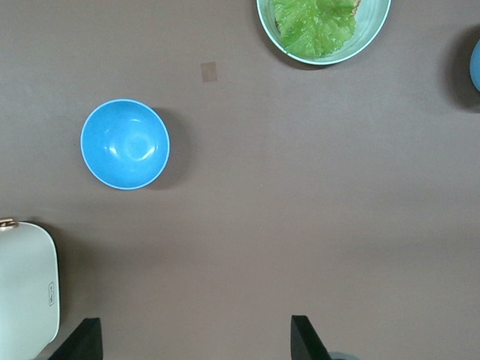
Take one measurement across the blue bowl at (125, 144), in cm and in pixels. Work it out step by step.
Real size ≈ 13.7 cm
Edge pixels: (125, 99), (125, 189)
Size in pixels = 189 - 99 = 90 px
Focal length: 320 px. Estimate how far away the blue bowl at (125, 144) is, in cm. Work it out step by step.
Distance from the camera = focal length · real size / size in pixels = 320 · 13.7 / 90 = 48.7 cm
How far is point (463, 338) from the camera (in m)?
0.58
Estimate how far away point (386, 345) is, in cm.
58.7
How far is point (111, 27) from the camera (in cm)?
50.5
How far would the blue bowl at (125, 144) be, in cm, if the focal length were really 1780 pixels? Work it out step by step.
Distance from the camera = focal length · real size / size in pixels = 1780 · 13.7 / 90 = 271.0 cm
